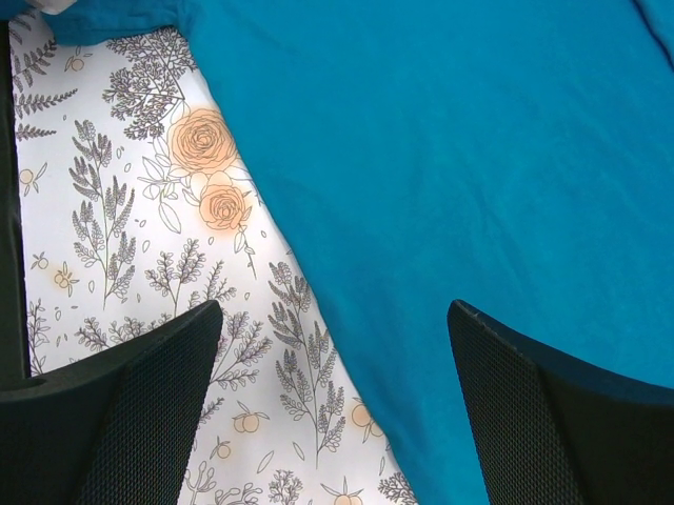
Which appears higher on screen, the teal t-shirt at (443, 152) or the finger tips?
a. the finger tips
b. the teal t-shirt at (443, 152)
b
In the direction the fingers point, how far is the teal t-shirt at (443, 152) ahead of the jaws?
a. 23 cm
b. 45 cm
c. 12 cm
c
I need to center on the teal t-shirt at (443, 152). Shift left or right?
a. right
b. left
a
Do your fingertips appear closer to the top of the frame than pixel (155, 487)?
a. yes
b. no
a
